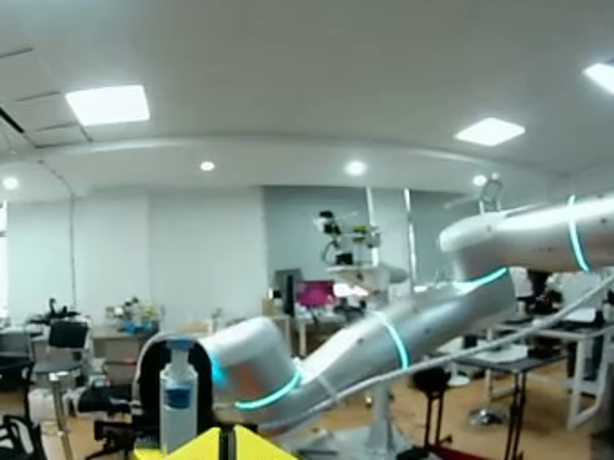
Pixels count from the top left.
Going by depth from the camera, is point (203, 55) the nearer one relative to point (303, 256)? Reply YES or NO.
YES
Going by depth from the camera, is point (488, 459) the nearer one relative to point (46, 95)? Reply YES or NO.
YES
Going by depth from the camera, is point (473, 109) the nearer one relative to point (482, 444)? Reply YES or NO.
NO
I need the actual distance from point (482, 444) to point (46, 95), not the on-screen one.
13.1 feet
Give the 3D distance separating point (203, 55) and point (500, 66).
7.1 feet
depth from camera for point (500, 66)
8.2 feet
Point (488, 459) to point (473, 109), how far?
9.6 feet
